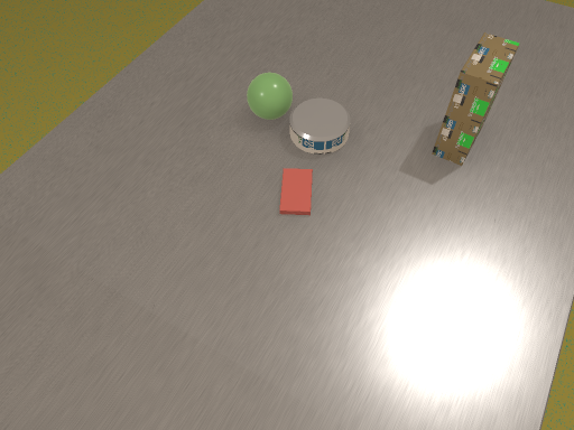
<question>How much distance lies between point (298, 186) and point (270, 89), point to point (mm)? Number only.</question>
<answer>146</answer>
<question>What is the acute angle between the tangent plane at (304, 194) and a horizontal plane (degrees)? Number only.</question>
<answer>0</answer>
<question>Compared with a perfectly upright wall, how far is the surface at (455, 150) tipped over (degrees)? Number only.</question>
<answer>0</answer>
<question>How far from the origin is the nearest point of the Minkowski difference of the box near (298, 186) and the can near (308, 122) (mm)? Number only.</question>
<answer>31</answer>
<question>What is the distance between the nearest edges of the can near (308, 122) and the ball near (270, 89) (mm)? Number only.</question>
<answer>9</answer>
